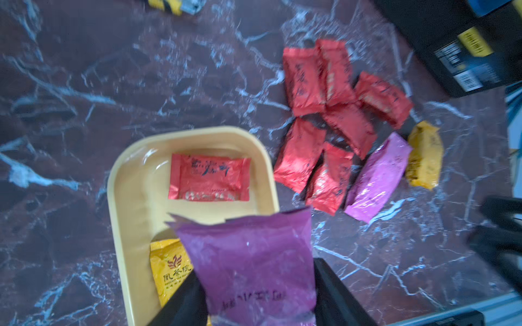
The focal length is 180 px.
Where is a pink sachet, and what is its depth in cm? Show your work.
Pixel: (381, 173)
Opposite edges: (355, 218), (402, 138)
Apparent size = √((402 − 355)² + (218 − 138)²) = 93 px
Real size ≈ 14.3 cm
Depth = focal length × real size / apparent size = 180 × 14.3 / 93 = 27.7 cm
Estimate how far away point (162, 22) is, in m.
0.253
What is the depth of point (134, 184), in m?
0.209
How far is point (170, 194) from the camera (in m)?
0.226
